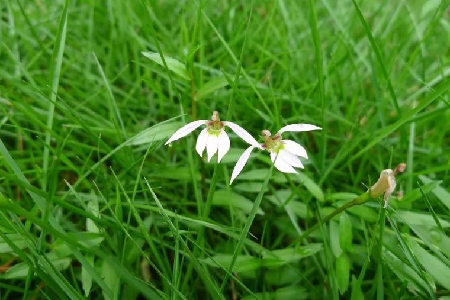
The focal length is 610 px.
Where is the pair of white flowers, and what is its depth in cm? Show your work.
Pixel: (270, 144)
Endpoints: (173, 134), (305, 151)
Size in pixels = sqrt((305 - 173)^2 + (151 - 134)^2) = 133 px
Actual size: about 2.6 cm
Distance = focal length * actual size / size in pixels = 610 * 2.6 / 133 = 11.9 cm
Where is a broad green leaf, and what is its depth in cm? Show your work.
Pixel: (25, 267)
Endpoints: (5, 274), (71, 258)
Size in pixels = sqrt((71 - 5)^2 + (274 - 258)^2) = 68 px
Actual size: about 1.4 cm
Distance = focal length * actual size / size in pixels = 610 * 1.4 / 68 = 12.6 cm
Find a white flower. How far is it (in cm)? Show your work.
Pixel: (213, 136)
Endpoints: (173, 134), (256, 140)
Size in pixels = sqrt((256 - 173)^2 + (140 - 134)^2) = 83 px
Actual size: about 1.6 cm
Distance = focal length * actual size / size in pixels = 610 * 1.6 / 83 = 11.8 cm
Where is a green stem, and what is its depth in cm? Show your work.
Pixel: (246, 228)
Endpoints: (220, 292), (272, 164)
Size in pixels = sqrt((272 - 220)^2 + (292 - 164)^2) = 138 px
Actual size: about 2.6 cm
Distance = focal length * actual size / size in pixels = 610 * 2.6 / 138 = 11.5 cm
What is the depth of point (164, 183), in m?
0.152
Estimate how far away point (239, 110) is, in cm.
17.3
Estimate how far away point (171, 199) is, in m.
0.152
